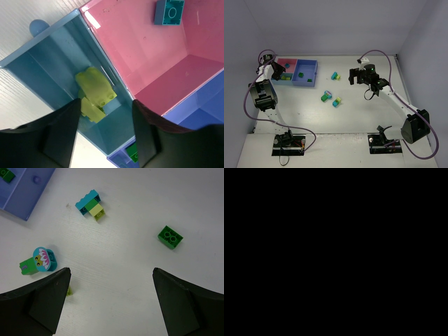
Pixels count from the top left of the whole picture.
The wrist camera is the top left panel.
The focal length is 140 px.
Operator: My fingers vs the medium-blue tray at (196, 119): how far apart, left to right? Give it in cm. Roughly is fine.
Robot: right 21
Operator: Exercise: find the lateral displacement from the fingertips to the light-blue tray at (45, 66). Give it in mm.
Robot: left 80
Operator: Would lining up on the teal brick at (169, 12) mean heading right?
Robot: yes
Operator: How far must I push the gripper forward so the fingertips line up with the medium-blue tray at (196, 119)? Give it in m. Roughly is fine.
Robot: 0.06
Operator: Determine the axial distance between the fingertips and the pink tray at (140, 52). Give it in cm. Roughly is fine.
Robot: 10
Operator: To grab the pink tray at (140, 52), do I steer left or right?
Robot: right
